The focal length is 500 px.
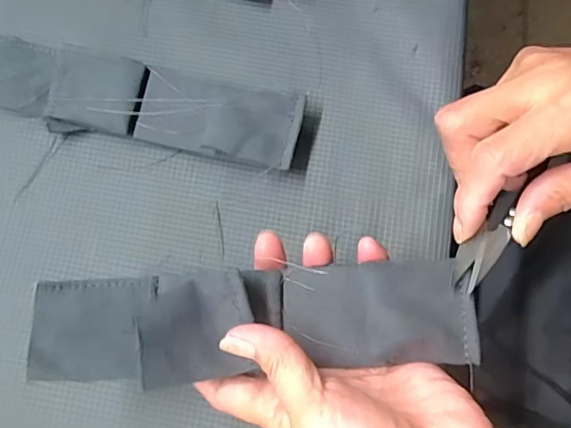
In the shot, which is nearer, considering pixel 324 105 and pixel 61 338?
pixel 61 338

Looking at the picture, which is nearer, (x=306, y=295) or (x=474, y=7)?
(x=306, y=295)

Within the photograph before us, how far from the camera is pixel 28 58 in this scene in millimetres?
312

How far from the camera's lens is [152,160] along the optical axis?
0.302 metres

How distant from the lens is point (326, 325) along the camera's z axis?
0.227m

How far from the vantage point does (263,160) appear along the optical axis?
0.280m

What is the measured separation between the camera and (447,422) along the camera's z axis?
18.7 cm

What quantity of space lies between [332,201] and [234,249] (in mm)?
62

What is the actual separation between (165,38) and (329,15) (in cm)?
10.3

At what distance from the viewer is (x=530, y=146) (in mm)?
189

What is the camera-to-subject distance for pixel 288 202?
0.291 m

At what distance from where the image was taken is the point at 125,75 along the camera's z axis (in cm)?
29.6

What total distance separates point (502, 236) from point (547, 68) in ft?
0.234

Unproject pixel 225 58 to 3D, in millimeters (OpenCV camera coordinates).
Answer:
(-37, -94, 306)

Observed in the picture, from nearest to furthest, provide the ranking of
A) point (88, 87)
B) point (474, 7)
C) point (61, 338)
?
point (61, 338)
point (88, 87)
point (474, 7)

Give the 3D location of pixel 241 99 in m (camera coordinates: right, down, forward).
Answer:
(-0.025, -0.065, 0.287)

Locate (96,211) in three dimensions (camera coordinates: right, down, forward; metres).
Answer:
(-0.113, -0.001, 0.304)

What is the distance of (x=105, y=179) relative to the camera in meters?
0.305

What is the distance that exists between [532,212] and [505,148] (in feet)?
0.126

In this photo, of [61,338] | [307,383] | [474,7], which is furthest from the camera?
[474,7]

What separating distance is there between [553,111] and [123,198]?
23.0 cm

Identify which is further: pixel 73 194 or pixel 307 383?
pixel 73 194

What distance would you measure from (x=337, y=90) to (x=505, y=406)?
8.59 inches
